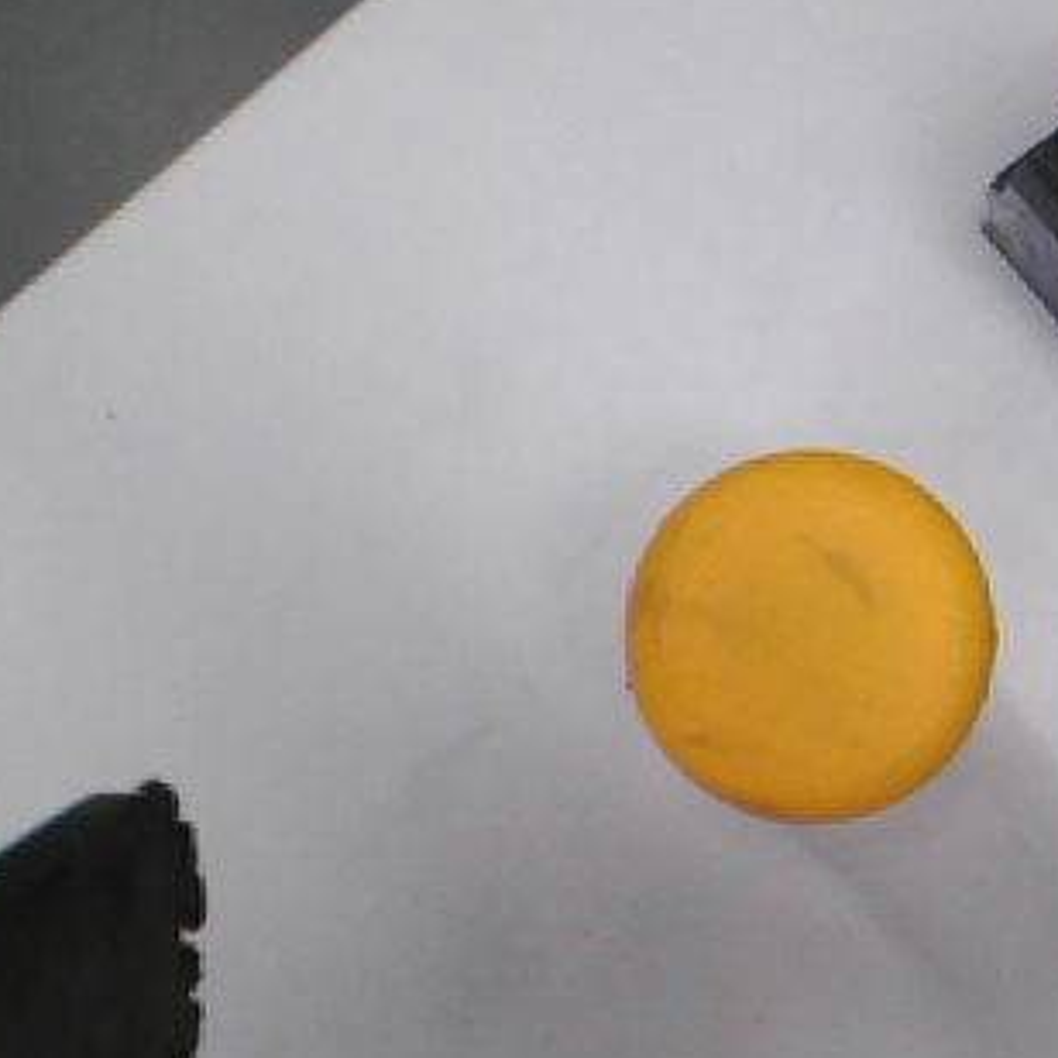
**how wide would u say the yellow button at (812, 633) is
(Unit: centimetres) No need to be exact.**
4 cm

